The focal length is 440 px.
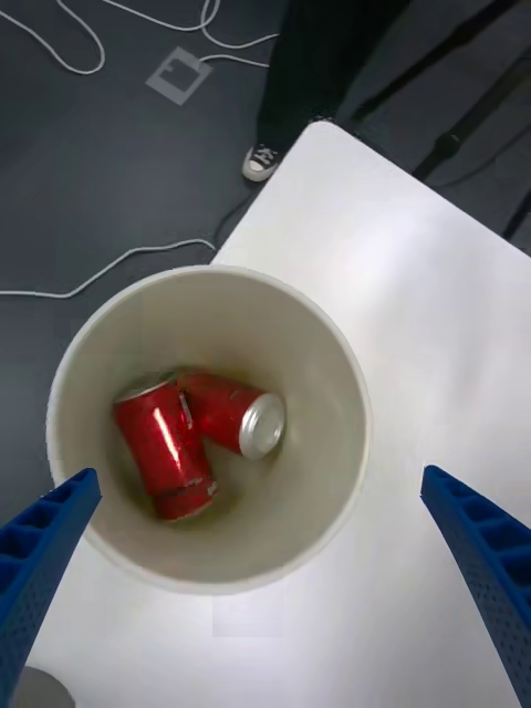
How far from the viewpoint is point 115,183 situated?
1445mm

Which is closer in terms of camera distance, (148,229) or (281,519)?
(281,519)

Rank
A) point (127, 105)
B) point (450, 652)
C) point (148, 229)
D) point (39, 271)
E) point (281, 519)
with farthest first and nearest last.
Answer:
point (127, 105), point (148, 229), point (39, 271), point (450, 652), point (281, 519)

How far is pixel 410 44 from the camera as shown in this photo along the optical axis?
6.668 ft

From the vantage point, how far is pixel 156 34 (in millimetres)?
1675

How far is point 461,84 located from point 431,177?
0.606 metres

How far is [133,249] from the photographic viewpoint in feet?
4.540

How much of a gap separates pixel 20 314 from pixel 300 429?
1.139 meters

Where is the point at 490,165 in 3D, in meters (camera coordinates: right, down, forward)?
(1.039, -0.877, 1.976)

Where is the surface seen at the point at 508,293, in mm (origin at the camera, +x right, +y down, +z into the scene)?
(391, -101, 692)

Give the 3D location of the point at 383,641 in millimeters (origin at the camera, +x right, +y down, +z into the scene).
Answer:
(137, 326, 493)

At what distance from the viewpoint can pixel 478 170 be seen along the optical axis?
1924 millimetres

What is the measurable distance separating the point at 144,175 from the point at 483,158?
5.026 feet

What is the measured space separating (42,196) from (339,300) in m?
1.193

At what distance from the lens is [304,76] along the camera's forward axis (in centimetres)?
130.3

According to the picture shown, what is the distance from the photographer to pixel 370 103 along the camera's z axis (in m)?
1.681

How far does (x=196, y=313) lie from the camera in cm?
36.2

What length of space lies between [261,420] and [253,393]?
0.090 feet

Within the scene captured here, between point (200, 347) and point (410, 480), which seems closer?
point (200, 347)

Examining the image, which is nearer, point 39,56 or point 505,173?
point 39,56

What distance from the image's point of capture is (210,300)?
34.4 cm

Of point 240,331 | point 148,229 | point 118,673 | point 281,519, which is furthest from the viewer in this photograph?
point 148,229

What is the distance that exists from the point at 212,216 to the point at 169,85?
572mm
